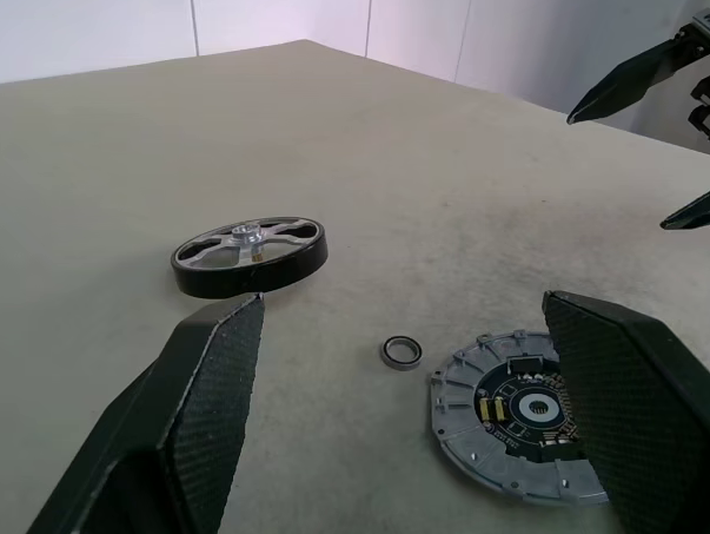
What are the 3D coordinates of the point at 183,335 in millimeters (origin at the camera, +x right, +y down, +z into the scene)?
(-28, 11, 75)

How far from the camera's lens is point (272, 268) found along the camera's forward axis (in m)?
0.201

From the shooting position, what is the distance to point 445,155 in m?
0.393

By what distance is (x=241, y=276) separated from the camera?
0.646 feet

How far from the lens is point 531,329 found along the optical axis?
21.7 cm

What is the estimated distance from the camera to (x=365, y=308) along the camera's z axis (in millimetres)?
222

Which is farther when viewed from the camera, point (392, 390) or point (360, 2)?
point (360, 2)

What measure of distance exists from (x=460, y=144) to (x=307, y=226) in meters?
0.236

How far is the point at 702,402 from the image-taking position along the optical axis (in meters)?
0.061

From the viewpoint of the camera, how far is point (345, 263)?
0.829 feet

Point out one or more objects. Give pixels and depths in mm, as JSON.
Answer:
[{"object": "rotor", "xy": [250, 252], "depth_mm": 220}]

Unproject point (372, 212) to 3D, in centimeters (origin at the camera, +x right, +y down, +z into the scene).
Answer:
(1.2, -3.5, 30.2)

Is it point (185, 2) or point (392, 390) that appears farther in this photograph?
point (185, 2)

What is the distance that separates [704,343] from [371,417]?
16.3cm

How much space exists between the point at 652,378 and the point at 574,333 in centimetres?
2.4

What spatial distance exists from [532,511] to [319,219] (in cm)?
19.8

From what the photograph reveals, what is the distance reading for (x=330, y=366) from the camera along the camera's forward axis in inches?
7.37

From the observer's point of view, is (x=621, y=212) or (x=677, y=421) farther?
(x=621, y=212)
